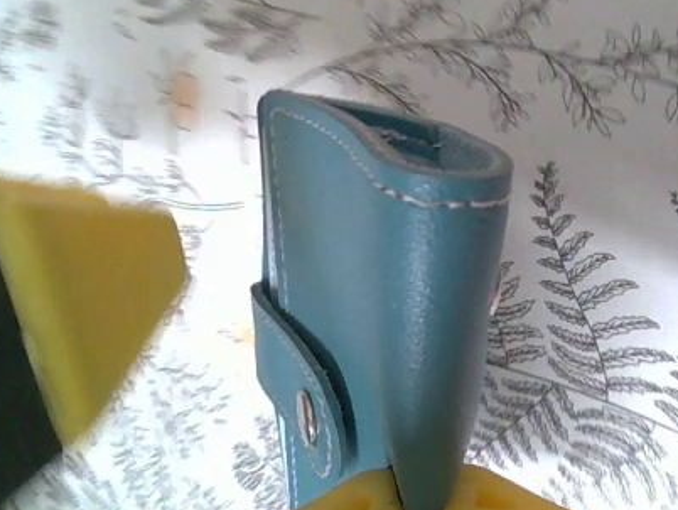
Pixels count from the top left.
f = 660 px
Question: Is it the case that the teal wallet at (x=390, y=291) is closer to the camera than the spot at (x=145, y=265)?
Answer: yes

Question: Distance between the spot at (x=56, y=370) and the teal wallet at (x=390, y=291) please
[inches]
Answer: 1.7 inches

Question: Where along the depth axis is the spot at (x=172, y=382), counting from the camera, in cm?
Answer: 23.2 centimetres

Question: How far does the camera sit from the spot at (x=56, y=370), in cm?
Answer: 8.5 centimetres

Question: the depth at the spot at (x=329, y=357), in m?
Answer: 0.111 metres

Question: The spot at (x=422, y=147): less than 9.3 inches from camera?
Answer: yes

